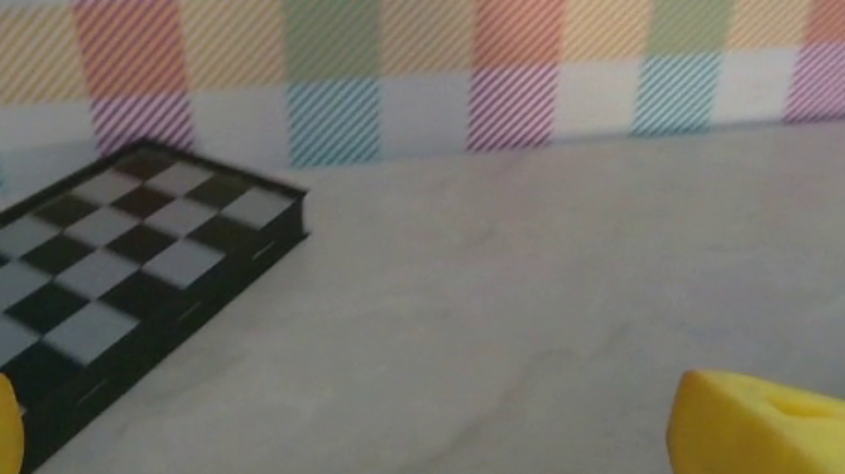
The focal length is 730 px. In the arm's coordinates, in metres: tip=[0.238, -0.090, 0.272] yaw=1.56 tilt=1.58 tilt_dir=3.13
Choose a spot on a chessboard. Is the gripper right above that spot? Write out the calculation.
Chessboard: pixel (34, 284)
Going straight down, the gripper lands: below the picture
Gap right in the picture: about -0.195 m
Gap up in the picture: about 0.311 m
Picture right, in the arm's axes = (cos(yaw), sin(yaw)) = (cos(1.56), sin(1.56)) = (0.011, 1.000)
Picture up, in the arm's axes = (-sin(yaw), cos(yaw)) = (-1.000, 0.011)
Move = gap right * picture right + gap up * picture up = -0.195 * (0.011, 1.000) + 0.311 * (-1.000, 0.011) = (-0.313, -0.192) m
New position = tip + move = (0.238, -0.090) + (-0.313, -0.192) = (-0.075, -0.282) m
Length of the move = sqrt((-0.313)^2 + (-0.192)^2) = 0.367 m
Lined up (within 0.02 m)? 0.367 >= 0.02, so no
